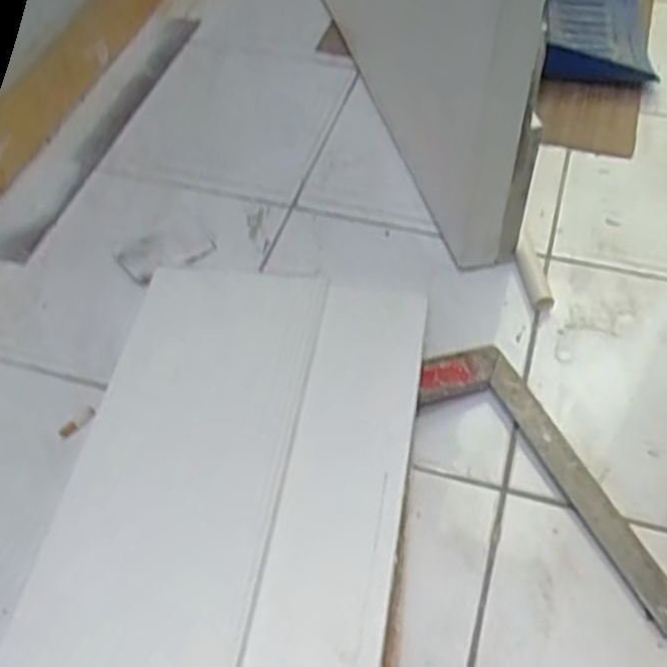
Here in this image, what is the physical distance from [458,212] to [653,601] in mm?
421

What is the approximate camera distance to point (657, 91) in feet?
3.333

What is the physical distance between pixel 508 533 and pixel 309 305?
0.260m

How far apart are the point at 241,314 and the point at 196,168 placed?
1.054 ft

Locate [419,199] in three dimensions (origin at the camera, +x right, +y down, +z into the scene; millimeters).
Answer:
(96, -149, 887)

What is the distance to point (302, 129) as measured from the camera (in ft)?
3.254

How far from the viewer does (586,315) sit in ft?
2.647

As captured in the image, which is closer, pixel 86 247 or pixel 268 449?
pixel 268 449

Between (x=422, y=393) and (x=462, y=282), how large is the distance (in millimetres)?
170

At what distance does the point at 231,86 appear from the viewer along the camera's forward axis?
3.479ft

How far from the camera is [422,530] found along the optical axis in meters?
0.665

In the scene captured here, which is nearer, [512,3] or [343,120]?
[512,3]

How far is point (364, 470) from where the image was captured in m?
0.633

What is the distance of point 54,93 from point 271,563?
707 mm

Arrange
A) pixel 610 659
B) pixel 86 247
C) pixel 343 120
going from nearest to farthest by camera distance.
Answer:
pixel 610 659, pixel 86 247, pixel 343 120

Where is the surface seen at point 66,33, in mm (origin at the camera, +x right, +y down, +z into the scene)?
(-343, -385, 1025)

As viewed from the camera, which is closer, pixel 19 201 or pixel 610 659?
pixel 610 659

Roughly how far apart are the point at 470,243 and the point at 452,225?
1.11 inches

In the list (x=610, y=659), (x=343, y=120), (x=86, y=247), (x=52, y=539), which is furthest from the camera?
(x=343, y=120)

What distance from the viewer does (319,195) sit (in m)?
0.919

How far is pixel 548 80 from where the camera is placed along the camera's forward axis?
3.305 feet

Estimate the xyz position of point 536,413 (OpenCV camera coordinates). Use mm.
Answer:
(186, 73, 728)

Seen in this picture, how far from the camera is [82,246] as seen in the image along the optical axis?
877 mm
